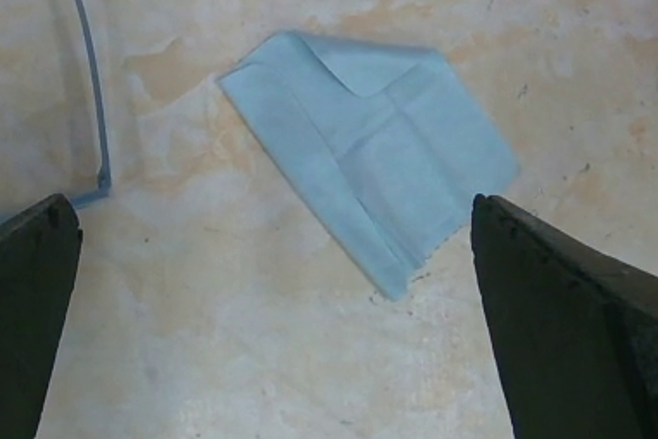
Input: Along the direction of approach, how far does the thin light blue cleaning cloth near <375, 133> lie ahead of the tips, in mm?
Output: 139 millimetres
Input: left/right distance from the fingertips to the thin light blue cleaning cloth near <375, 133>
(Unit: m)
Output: Right: 0.05 metres
